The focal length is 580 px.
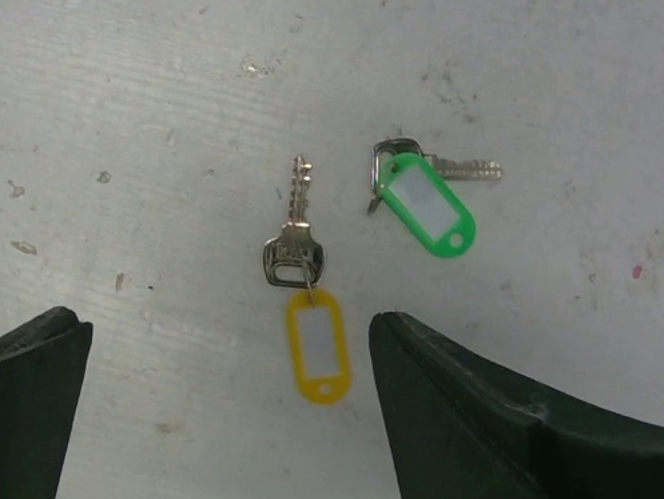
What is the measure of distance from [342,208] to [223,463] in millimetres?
120

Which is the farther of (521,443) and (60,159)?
(60,159)

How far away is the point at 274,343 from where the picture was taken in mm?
242

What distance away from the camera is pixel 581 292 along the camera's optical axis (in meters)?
0.256

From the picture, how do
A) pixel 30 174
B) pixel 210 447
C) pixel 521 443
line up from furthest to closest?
pixel 210 447
pixel 30 174
pixel 521 443

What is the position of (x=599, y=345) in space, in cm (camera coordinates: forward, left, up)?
(26.0, -10.9, -4.0)

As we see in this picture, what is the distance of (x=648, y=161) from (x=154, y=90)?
20.0 centimetres

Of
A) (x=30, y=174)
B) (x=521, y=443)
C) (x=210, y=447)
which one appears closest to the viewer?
(x=521, y=443)

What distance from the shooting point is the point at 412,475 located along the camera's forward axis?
0.384 feet

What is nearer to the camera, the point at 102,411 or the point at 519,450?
the point at 519,450

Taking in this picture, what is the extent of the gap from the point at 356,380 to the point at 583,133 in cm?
13.5

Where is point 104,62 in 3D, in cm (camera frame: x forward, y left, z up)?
(22.0, 9.1, 7.5)

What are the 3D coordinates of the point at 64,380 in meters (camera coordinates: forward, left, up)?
(0.123, 0.060, -0.030)

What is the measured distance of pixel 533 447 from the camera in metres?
0.071

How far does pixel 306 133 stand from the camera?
0.768ft

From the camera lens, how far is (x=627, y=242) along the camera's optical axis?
0.840ft

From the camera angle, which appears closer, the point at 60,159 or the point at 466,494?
the point at 466,494

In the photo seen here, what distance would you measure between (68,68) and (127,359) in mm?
122

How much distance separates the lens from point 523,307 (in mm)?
254

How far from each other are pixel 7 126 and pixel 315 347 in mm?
156

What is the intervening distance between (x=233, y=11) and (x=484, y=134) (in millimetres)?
111

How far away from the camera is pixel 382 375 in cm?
13.7

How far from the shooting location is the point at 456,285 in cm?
24.9
